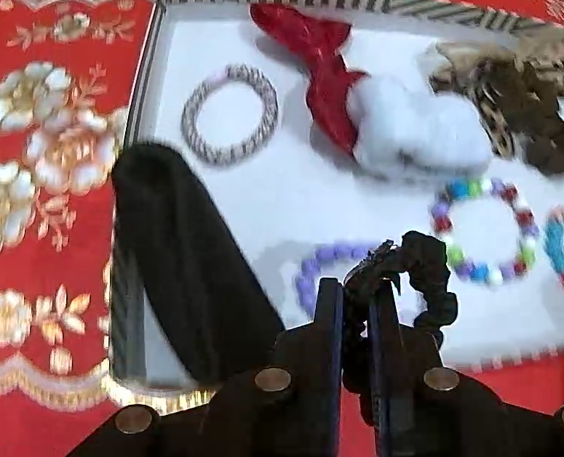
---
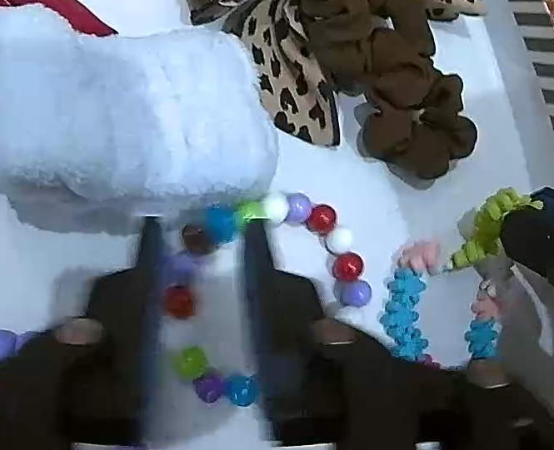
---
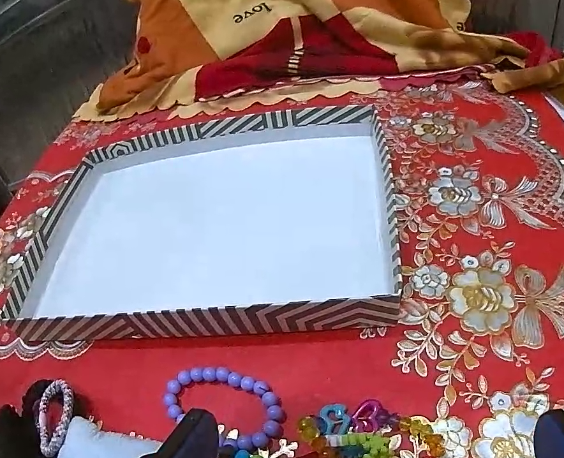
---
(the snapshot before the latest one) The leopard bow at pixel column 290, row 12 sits 164 mm from the camera.
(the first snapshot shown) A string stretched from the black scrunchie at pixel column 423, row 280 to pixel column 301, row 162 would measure 128 mm.
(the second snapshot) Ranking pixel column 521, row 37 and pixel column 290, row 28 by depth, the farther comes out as pixel column 521, row 37.
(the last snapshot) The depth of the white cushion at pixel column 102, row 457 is 181 mm.
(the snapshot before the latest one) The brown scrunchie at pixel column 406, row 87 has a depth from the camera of 165 mm.
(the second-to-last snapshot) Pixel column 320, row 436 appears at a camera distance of 75 mm.
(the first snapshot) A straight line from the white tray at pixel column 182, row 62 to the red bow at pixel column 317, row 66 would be 87 mm long.
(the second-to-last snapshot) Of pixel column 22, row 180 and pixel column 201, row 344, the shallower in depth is pixel column 22, row 180.
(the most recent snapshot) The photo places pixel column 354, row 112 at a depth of 375 mm.
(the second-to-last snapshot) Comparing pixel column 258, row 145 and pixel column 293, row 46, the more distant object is pixel column 293, row 46.
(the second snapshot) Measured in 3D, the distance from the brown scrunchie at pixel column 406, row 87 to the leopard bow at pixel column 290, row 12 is 47 mm.
